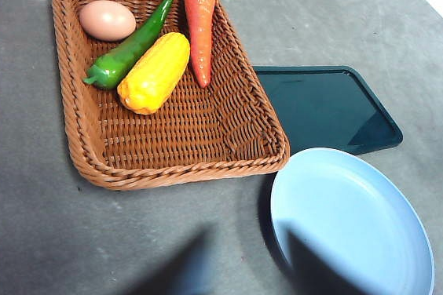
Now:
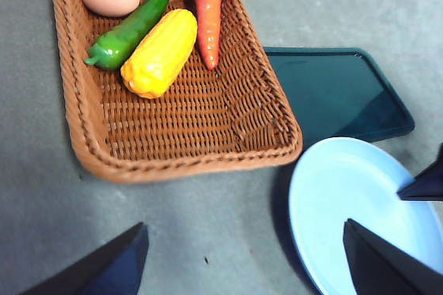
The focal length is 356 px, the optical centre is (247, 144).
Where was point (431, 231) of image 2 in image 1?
[420, 238]
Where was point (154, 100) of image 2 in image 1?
[149, 116]
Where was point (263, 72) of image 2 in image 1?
[252, 88]
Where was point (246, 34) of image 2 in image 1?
[236, 54]
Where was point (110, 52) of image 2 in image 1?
[107, 72]
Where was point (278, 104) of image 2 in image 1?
[266, 117]
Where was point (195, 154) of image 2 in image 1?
[187, 164]
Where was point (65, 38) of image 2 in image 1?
[65, 59]
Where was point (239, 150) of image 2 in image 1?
[230, 160]
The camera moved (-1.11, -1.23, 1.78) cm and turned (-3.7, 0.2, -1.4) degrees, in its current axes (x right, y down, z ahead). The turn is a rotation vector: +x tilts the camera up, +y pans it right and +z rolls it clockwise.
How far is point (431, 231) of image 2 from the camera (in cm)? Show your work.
In image 1: (420, 238)
Lens distortion: small
Without the rotation = (420, 238) rotated by (3.7, -0.2, 1.4) degrees = (414, 218)
Disparity in x = 414 - 431 = -17 px
Pixels from centre = 414 - 247 = 167 px
Depth = (focal length * move right - pixels from centre * move ahead) / disparity = (356 * (-1.11) - 167 * 1.78) / (-17) = (-395.16 - 297.26) / (-17) = -692.42 / (-17) = 40.7 cm
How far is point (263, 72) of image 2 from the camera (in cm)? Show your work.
In image 1: (252, 88)
Lens distortion: small
Without the rotation = (252, 88) rotated by (3.7, -0.2, 1.4) degrees = (252, 64)
Disparity in x = 252 - 263 = -11 px
Pixels from centre = 252 - 247 = 5 px
Depth = (focal length * move right - pixels from centre * move ahead) / disparity = (356 * (-1.11) - 5 * 1.78) / (-11) = (-395.16 - 8.9) / (-11) = -404.06 / (-11) = 36.7 cm
